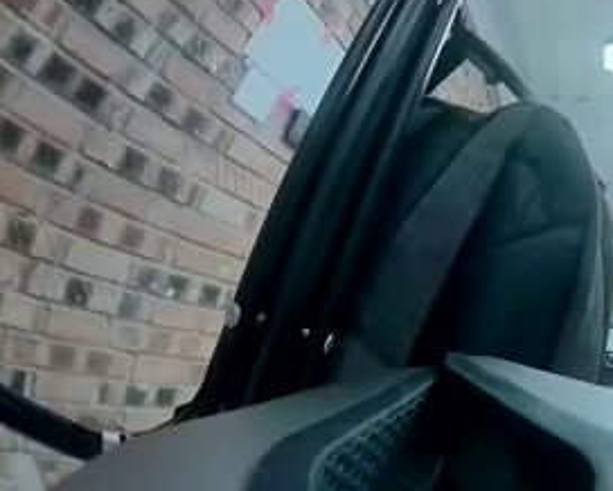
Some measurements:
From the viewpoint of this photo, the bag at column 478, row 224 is 16 cm away.
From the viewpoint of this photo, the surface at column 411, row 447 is 9 cm away.
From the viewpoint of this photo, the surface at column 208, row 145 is 69 cm away.
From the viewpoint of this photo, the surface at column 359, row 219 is 18 cm away.
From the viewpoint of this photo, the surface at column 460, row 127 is 23 cm away.
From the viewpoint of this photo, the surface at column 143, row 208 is 64 cm away.
